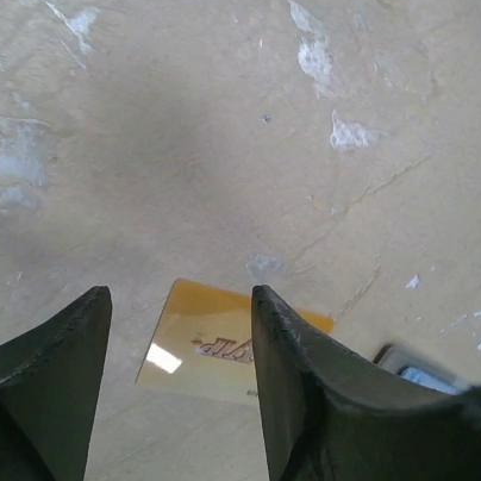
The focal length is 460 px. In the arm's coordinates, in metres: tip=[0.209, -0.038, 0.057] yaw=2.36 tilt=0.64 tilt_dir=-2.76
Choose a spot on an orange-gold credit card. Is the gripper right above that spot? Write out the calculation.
Orange-gold credit card: at (198, 356)
Where the gripper would land: (153, 251)
Offset right in the picture ≈ 0.020 m
Offset up in the picture ≈ -0.052 m
Picture right, in the arm's axes = (cos(yaw), sin(yaw)) = (cos(2.36), sin(2.36)) = (-0.710, 0.704)
Picture up, in the arm's axes = (-sin(yaw), cos(yaw)) = (-0.704, -0.710)
Move = offset right × picture right + offset up × picture up = 0.020 × (-0.710, 0.704) + (-0.052) × (-0.704, -0.710) = (0.022, 0.051) m
Target = tip + move = (0.209, -0.038) + (0.022, 0.051) = (0.231, 0.013) m
Length of the move = √(0.022² + 0.051²) = 0.056 m
Lined up (within 0.02 m)? 0.056 ≥ 0.02, so no
